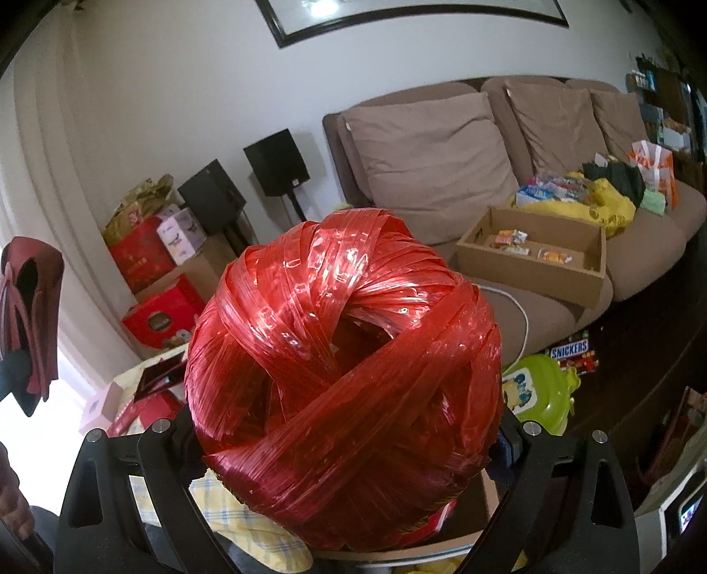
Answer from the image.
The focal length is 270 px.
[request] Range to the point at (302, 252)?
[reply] About 60 millimeters
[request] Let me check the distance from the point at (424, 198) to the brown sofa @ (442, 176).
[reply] About 94 millimeters
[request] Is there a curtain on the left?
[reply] Yes, a pale curtain
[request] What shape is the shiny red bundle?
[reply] Roughly round, like a ball
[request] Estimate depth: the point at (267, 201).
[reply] About 1120 millimeters
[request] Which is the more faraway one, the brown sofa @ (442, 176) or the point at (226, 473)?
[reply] The brown sofa @ (442, 176)
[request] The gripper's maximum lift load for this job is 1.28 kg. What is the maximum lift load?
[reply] 1.28 kg
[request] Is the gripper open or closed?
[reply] The gripper is open, with its jaws spread around the red bundle.
